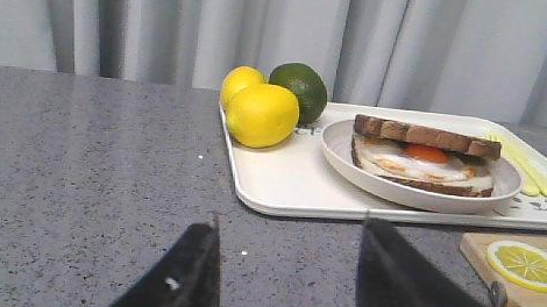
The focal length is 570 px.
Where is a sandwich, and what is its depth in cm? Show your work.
Position in the image: (419, 156)
Endpoints: (352, 143), (489, 171)
Apparent span = √((489 - 352)² + (171 - 143)²) = 140 px
Real span ≈ 13.6 cm
Distance from the camera = focal length · real span / apparent span = 570 · 13.6 / 140 = 55.4 cm
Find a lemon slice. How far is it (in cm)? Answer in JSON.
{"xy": [523, 263], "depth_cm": 43.5}
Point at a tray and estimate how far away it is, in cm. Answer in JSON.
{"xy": [284, 179], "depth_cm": 52.9}
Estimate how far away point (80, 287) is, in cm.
35.3
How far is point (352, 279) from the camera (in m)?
0.41
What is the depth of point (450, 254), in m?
0.46
